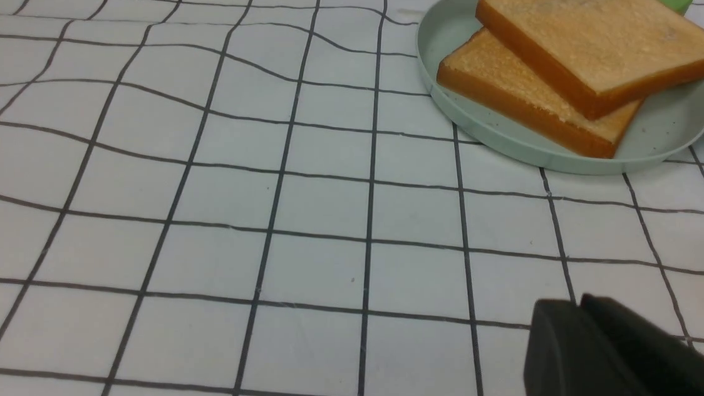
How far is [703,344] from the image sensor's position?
0.832 ft

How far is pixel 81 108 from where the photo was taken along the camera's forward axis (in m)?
0.30

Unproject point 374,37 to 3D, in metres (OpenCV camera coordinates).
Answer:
(0.015, -0.110, 0.389)

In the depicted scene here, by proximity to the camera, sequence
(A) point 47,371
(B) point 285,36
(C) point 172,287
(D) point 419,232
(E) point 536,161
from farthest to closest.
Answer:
(B) point 285,36 → (E) point 536,161 → (D) point 419,232 → (C) point 172,287 → (A) point 47,371

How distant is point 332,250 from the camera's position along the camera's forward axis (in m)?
0.27

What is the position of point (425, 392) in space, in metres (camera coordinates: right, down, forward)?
(0.030, 0.078, 0.228)

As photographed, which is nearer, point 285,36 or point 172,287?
point 172,287

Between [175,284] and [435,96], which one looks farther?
[435,96]

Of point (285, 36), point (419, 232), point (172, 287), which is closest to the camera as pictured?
point (172, 287)

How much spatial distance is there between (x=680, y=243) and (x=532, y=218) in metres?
0.08

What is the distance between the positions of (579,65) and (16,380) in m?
0.32

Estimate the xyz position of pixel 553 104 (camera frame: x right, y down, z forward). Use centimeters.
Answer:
(11.7, -5.4, 33.0)

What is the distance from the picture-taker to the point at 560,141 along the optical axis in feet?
1.08

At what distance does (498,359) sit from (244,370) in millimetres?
106

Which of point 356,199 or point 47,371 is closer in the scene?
point 47,371

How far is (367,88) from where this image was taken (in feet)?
1.16

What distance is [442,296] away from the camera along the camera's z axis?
258mm

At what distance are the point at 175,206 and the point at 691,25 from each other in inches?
13.29

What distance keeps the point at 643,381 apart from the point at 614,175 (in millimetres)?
259

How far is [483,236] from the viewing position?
28.4 cm

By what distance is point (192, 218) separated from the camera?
27.3cm

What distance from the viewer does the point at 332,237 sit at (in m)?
0.27

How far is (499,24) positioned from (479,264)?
172mm
